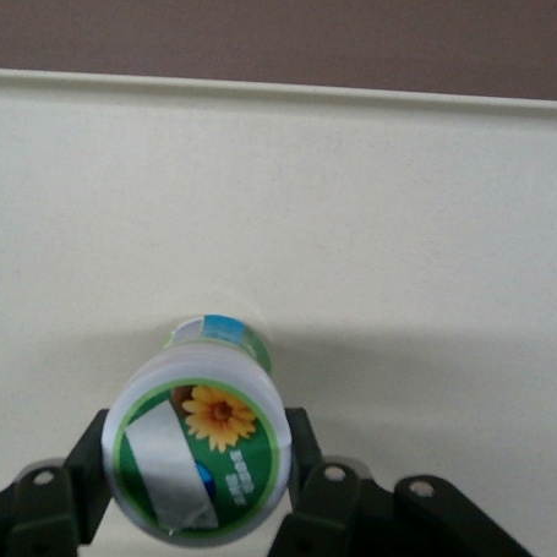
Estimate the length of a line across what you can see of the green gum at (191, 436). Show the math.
Physical span ≈ 5.1 cm
Opposite edges: (103, 462), (284, 409)
Span in the image = √((284 − 103)² + (462 − 409)²) = 189 px
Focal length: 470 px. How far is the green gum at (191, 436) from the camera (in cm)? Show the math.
Depth = focal length × physical span ÷ span in the image = 470 × 5.1 ÷ 189 = 12.7 cm
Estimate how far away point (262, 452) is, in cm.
12.8
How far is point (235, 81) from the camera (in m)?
0.219
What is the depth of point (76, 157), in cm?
22.1
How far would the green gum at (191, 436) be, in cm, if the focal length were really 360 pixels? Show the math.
Depth = focal length × physical span ÷ span in the image = 360 × 5.1 ÷ 189 = 9.7 cm
